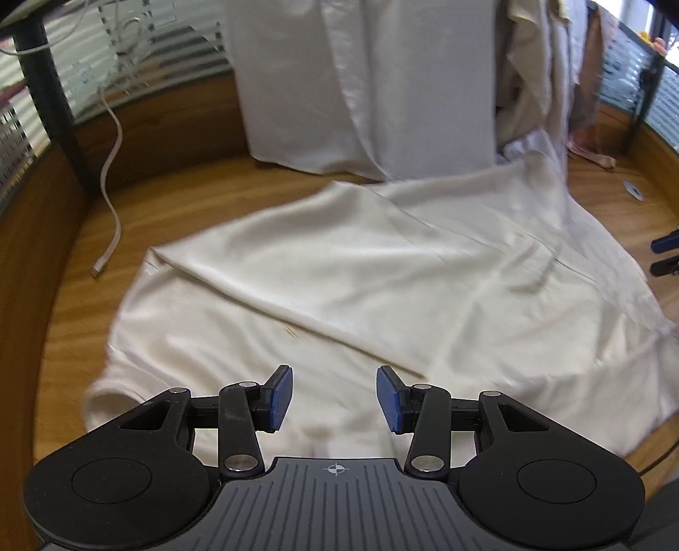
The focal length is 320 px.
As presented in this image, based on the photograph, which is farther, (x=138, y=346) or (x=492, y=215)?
(x=492, y=215)

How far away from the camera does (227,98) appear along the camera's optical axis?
35.0 centimetres

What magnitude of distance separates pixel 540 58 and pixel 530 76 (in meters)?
0.034

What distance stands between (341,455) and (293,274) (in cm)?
16.1

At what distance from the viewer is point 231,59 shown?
11.72 inches

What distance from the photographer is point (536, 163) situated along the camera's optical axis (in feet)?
1.319

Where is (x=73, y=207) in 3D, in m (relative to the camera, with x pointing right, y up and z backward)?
(-0.377, 0.120, -0.329)

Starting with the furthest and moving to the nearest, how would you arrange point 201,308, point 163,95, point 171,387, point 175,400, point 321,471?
point 163,95, point 201,308, point 171,387, point 175,400, point 321,471

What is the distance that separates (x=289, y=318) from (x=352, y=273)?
7.3 centimetres

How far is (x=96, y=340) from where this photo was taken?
0.250 meters

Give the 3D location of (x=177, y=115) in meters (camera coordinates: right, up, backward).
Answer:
(-0.217, 0.236, -0.346)

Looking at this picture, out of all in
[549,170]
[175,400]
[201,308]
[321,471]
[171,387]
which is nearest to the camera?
[321,471]

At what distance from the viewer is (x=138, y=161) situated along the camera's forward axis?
377mm

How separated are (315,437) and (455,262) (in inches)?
8.14

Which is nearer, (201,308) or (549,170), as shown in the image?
(201,308)

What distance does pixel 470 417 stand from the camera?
0.287 ft

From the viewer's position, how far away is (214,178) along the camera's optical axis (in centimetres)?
39.0

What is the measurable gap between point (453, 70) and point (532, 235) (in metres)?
0.213

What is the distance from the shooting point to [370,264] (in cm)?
29.7

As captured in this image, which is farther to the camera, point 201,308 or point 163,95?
point 163,95

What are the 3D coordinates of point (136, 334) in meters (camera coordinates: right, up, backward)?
(-0.182, -0.039, -0.248)

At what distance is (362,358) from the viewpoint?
0.808 ft

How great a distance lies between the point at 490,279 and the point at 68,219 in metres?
0.527
